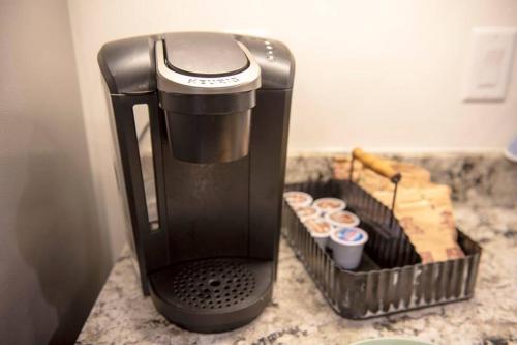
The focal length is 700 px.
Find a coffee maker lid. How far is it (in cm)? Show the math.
Location: (205, 64)
Opposite edges: (156, 58), (260, 70)
Span in the image = sqrt((260 - 156)^2 + (70 - 58)^2) = 105 px
Real span: about 10.7 cm
Depth = focal length * real span / span in the image = 700 * 10.7 / 105 = 71.3 cm
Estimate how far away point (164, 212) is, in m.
0.837
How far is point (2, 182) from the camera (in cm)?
80.7
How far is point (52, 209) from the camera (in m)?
0.930
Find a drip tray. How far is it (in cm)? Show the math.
Location: (213, 292)
Opposite edges: (152, 297), (271, 287)
Span in the image = sqrt((271 - 152)^2 + (297 - 287)^2) = 119 px
Real span: about 14.2 cm
Depth = focal length * real span / span in the image = 700 * 14.2 / 119 = 83.5 cm
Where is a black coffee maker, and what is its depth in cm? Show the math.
Location: (202, 169)
Opposite edges: (193, 32), (214, 331)
Span in the image = sqrt((214 - 193)^2 + (331 - 32)^2) = 300 px
Real span: about 34.3 cm
Depth = focal length * real span / span in the image = 700 * 34.3 / 300 = 80.0 cm
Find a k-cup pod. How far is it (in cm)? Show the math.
Location: (347, 247)
Opposite edges: (345, 268), (351, 228)
Span in the image = sqrt((351 - 345)^2 + (268 - 228)^2) = 40 px
Real span: about 5.3 cm
Depth = focal length * real span / span in the image = 700 * 5.3 / 40 = 92.8 cm
